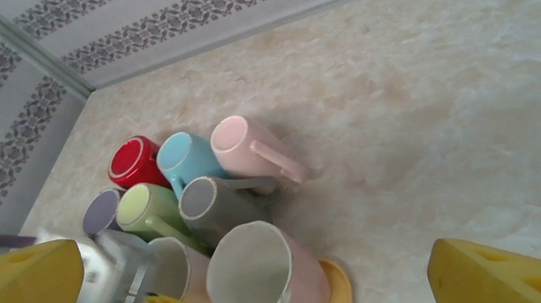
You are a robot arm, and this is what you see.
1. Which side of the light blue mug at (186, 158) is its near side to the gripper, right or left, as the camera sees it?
right
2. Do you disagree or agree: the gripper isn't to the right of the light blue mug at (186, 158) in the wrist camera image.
disagree
